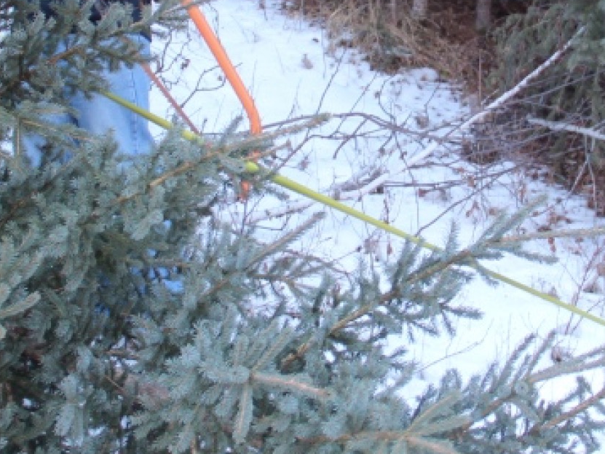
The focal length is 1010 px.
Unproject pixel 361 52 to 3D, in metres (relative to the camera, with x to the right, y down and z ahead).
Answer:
(0.58, -1.71, 9.79)

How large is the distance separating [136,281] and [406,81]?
7.13 m

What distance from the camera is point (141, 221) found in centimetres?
239

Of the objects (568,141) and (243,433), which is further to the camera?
(568,141)

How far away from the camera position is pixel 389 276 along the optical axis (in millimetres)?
2532

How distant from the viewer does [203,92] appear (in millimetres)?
8131

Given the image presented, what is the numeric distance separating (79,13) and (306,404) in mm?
1363

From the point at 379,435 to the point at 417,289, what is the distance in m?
0.53

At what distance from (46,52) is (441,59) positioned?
295 inches

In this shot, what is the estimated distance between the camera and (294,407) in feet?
6.97

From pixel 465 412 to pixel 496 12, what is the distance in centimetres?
959

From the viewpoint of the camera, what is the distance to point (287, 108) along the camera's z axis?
337 inches

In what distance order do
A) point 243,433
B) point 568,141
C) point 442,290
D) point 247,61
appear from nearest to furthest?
1. point 243,433
2. point 442,290
3. point 568,141
4. point 247,61

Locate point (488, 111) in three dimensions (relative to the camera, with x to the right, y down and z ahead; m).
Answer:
(1.20, -0.75, 6.46)

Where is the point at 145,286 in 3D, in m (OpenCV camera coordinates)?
(-0.41, 0.15, 2.66)

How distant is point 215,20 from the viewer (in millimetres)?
10210

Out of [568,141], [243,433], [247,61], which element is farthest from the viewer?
[247,61]

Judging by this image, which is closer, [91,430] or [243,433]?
[243,433]

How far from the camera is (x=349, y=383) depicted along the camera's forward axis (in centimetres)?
217

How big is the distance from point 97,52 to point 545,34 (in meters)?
5.60

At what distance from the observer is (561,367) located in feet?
7.11

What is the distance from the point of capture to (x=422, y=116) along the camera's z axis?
8584 mm
